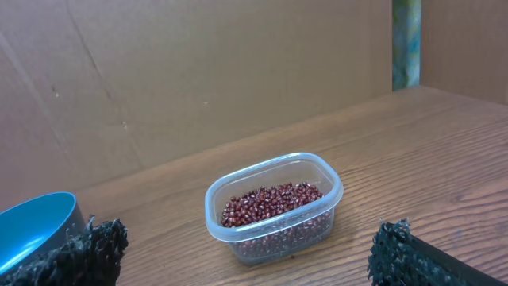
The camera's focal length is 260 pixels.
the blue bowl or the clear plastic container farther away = the blue bowl
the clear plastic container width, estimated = 0.15 m
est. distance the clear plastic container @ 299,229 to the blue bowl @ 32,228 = 0.39 m
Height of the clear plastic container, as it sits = 0.07 m
